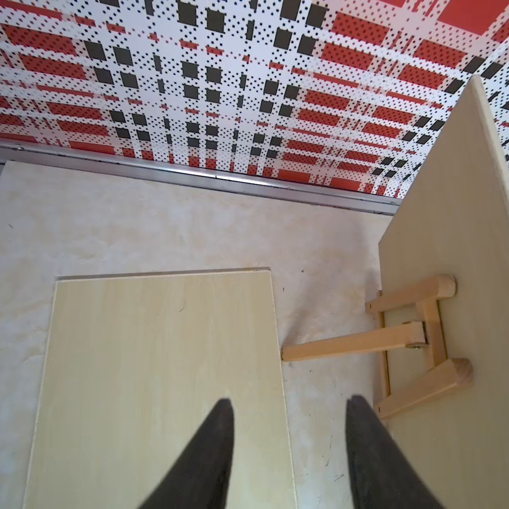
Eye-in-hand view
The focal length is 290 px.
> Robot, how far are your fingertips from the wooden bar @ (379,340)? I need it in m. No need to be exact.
0.22 metres.
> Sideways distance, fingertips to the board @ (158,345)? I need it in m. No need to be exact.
0.18 metres left.
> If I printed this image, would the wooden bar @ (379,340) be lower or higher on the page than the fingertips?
Higher.
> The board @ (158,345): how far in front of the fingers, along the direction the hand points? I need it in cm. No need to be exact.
23 centimetres.
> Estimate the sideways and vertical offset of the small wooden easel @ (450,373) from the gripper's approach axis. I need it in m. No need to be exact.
0.13 metres right, 0.09 metres down.
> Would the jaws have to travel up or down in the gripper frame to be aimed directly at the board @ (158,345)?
Down.
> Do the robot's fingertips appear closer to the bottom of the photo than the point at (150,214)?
Yes.
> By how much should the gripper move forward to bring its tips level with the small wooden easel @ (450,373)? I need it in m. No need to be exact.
0.10 metres.
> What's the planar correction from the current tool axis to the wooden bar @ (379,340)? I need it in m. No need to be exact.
0.09 metres right, 0.12 metres down.
